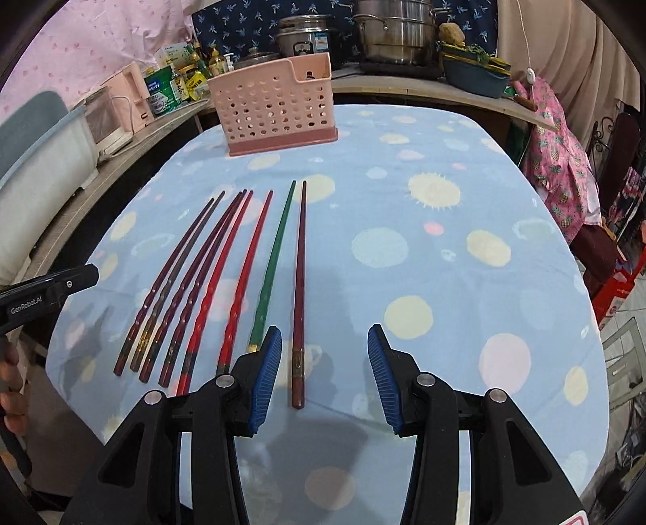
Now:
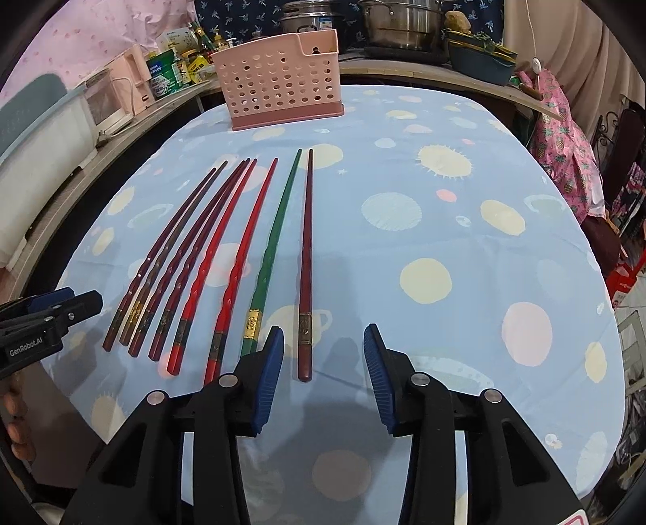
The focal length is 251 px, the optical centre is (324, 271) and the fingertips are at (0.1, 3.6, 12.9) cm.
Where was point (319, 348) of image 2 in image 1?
[310, 380]
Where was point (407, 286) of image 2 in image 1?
[391, 323]
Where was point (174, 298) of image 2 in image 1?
[179, 331]
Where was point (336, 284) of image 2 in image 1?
[327, 321]
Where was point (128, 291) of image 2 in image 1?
[135, 321]
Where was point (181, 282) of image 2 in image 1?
[185, 316]
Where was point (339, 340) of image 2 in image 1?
[328, 372]
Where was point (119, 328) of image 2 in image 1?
[129, 356]
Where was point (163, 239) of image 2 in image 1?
[166, 271]
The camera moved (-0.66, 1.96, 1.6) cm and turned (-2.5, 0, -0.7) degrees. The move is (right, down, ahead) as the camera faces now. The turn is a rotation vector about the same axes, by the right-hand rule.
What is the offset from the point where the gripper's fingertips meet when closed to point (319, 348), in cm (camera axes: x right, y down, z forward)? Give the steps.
Match in image 1: (310, 380)
Lens distortion: too large to triangulate
Estimated depth ≈ 13.9 cm
Right of the camera = (x - centre x) × depth / focal length = (319 - 324) × 13.9 / 251 = -0.3 cm
Down from the camera = (y - centre y) × depth / focal length = (348 - 271) × 13.9 / 251 = 4.3 cm
Offset = (right, down, depth) - fingertips = (-0.3, 4.3, 13.9) - (0.1, 3.6, 12.9) = (-0.4, 0.7, 1.0) cm
Would closing now pinch that exact spot? maybe
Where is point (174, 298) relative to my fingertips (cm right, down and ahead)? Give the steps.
Match in image 1: (179, 331)
Lens distortion: too large to triangulate
Estimated depth ≈ 16.7 cm
Right of the camera ≈ -11.6 cm
Down from the camera ≈ 2.1 cm
Offset = (right, down, depth) - fingertips = (-11.6, 2.1, 16.7) - (0.1, 3.6, 12.9) = (-11.7, -1.5, 3.8) cm
Would closing now pinch that exact spot? no
